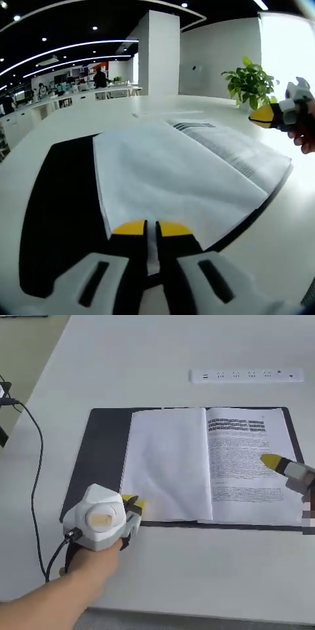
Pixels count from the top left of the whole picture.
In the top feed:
Prompt: From where the camera stands, is pixel (233, 52) or pixel (203, 107) closer?
Response: pixel (203, 107)

Prompt: How far is the potted plant near (249, 81) away from pixel (216, 56)? In m, please.
Response: about 2.59 m

Prompt: What depth would a depth sensor at the camera report for the potted plant near (249, 81)? In m, please.
Response: about 0.59 m

Prompt: Pixel (201, 108) and pixel (161, 78): how much farther off is the second one? In m, please.
Response: about 1.92 m

